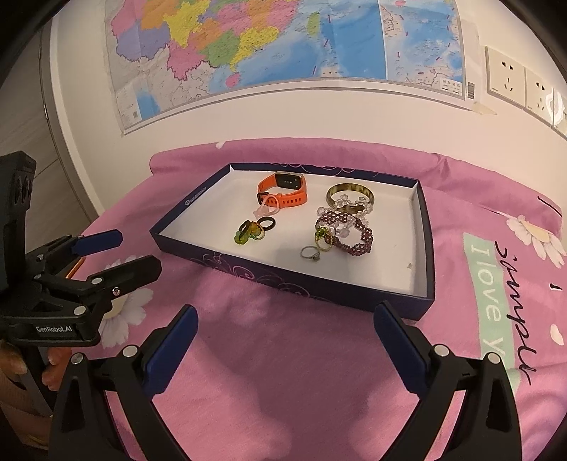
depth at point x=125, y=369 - 5.1 centimetres
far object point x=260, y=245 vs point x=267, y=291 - point x=260, y=245
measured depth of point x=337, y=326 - 15.6 centimetres
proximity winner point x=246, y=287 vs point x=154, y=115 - point x=246, y=287
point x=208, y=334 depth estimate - 16.1 centimetres
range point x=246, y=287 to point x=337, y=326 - 8.8 centimetres
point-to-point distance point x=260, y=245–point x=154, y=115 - 53.4 centimetres
